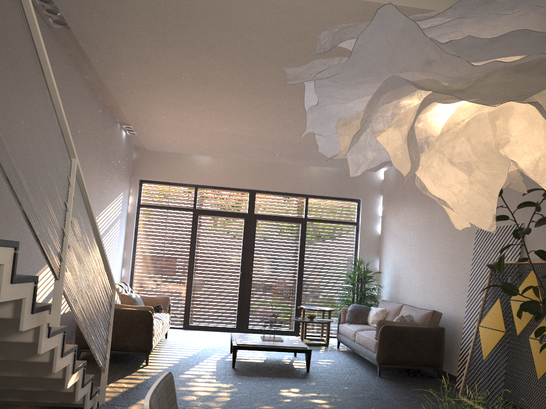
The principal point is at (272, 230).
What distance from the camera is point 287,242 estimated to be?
32.1 ft

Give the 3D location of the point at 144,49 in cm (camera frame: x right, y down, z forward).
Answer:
(-129, -182, 474)

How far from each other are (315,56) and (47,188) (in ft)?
10.1

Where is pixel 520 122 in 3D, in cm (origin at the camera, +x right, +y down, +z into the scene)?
(58, -25, 110)

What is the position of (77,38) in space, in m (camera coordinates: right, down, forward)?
(-1.91, -1.88, 4.60)

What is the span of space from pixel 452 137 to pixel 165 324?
674 centimetres

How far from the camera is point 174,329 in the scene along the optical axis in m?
9.20

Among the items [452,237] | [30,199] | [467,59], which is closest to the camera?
[467,59]

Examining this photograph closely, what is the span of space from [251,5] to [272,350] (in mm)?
4156

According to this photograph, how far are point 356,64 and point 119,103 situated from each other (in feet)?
19.9

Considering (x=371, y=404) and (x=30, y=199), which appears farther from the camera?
(x=371, y=404)

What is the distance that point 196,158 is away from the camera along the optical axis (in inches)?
375

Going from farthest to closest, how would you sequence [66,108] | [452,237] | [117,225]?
[117,225] > [452,237] > [66,108]

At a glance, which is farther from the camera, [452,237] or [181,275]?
[181,275]

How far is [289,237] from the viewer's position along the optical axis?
9790 mm

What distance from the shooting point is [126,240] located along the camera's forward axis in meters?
9.24

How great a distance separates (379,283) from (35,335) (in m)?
7.81

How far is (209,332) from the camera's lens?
9.18 metres

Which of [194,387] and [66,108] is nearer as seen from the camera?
[194,387]

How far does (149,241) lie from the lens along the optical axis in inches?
372

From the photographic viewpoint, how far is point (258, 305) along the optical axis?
9.61 metres

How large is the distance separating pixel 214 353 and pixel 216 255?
2.91m

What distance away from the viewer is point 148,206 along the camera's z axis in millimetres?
9447
